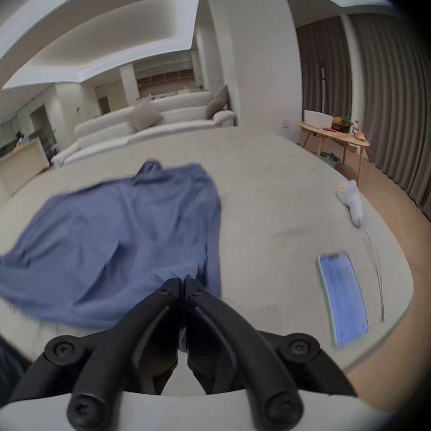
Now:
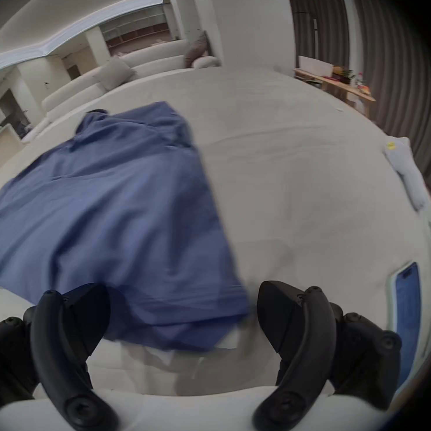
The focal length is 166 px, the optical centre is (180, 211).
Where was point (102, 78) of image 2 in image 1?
[133, 118]
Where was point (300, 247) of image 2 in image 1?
[264, 235]
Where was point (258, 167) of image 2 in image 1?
[249, 205]
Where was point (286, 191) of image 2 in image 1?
[260, 215]
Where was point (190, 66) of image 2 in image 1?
[211, 118]
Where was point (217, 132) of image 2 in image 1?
[231, 187]
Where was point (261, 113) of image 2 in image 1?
[257, 175]
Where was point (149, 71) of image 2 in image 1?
[175, 118]
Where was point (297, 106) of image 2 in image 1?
[282, 168]
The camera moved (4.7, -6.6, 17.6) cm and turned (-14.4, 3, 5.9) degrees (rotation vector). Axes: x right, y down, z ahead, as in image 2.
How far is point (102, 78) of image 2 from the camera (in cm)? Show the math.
Match in image 1: (133, 118)
Lens distortion: too large to triangulate
Depth ≈ 149.1 cm
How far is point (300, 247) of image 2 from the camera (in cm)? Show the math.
Match in image 1: (264, 235)
Lens distortion: too large to triangulate
Depth ≈ 9.7 cm
